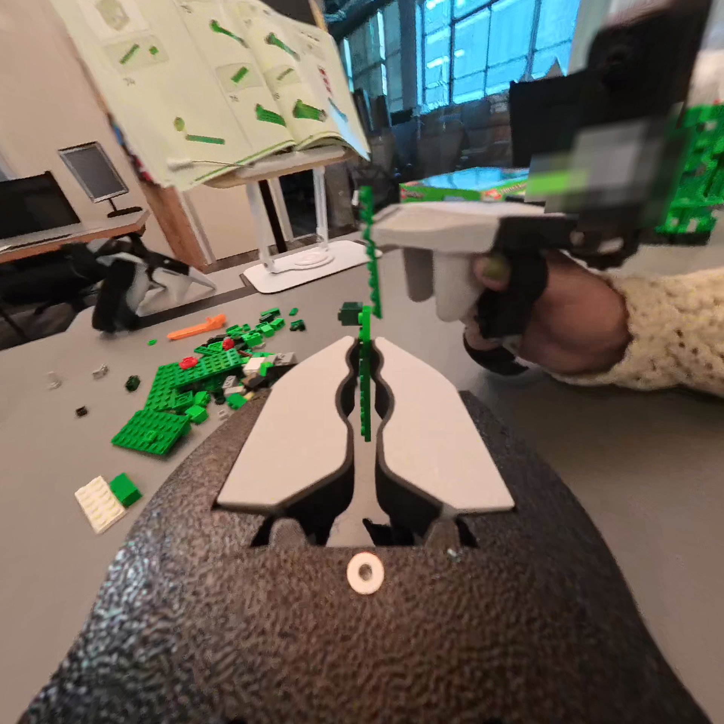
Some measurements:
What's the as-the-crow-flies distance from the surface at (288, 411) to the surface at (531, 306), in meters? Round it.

0.14 meters

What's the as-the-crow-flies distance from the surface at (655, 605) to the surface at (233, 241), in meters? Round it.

4.11 meters

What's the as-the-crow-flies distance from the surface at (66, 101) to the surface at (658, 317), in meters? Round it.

4.08 meters

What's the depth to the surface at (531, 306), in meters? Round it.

0.16 meters

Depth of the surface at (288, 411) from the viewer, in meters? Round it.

0.09 meters

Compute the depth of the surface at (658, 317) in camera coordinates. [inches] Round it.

7 inches

